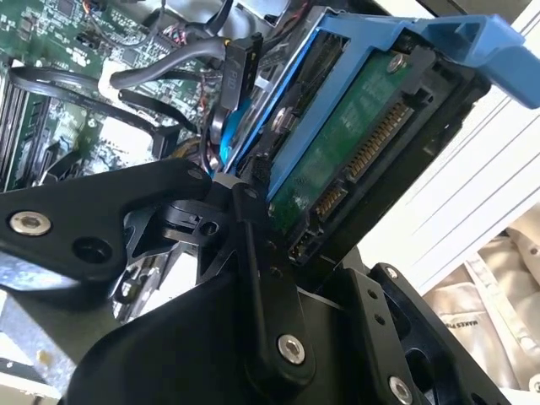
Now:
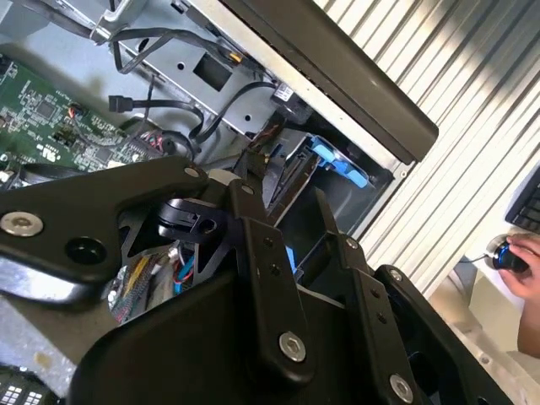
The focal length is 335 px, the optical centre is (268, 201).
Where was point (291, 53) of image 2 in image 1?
out of view
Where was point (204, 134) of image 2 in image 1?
[218, 21]
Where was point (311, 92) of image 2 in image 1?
out of view
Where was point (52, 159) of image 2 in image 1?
[83, 63]
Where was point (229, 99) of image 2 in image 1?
out of view
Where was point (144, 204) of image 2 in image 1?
on the gripper
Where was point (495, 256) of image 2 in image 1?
out of view
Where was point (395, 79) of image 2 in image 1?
out of view
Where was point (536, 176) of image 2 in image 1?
out of view
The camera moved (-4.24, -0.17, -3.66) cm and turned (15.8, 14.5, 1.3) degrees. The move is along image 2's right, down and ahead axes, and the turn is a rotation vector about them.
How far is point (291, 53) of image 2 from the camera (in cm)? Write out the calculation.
Match in image 1: out of view, so can't triangulate
Depth ≈ 18.9 cm
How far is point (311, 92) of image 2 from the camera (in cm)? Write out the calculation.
Match in image 1: out of view, so can't triangulate
Depth ≈ 19.7 cm
